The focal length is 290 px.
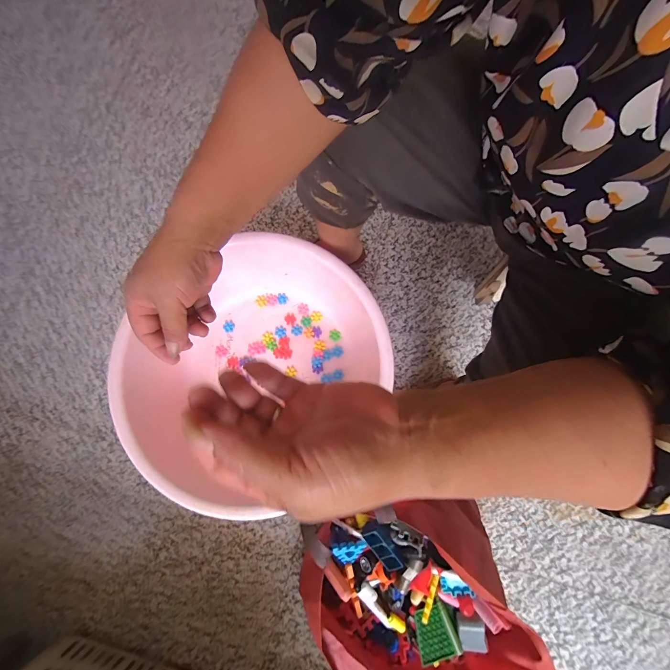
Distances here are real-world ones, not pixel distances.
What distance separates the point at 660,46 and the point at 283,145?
0.236 m

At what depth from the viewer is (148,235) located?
0.749 m

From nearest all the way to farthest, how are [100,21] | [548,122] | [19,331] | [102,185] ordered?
[548,122]
[19,331]
[102,185]
[100,21]

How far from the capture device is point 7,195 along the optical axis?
774 mm

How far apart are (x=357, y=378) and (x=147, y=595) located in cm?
63.2

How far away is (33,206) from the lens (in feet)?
2.504

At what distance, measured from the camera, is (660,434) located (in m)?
0.160

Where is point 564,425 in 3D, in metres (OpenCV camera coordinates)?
(0.130, 0.051, 0.167)

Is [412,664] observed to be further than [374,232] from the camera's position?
No

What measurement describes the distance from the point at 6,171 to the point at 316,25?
42.38 inches

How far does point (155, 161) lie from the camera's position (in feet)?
2.579

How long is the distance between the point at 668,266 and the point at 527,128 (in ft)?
0.421

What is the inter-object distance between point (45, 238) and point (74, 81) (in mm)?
499

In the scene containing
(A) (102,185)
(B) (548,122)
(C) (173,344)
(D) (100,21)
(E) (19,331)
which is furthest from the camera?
(D) (100,21)

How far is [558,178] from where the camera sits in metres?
0.204

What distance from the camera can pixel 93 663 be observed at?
0.545 metres

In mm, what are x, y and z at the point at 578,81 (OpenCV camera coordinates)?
(139, -145, 168)

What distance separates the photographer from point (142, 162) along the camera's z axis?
2.581 ft

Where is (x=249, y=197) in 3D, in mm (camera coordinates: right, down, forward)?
(-79, -128, 273)

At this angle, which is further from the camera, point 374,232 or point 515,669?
point 374,232

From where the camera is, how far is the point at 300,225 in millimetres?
739

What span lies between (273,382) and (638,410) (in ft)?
0.711

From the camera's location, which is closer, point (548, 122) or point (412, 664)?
point (548, 122)
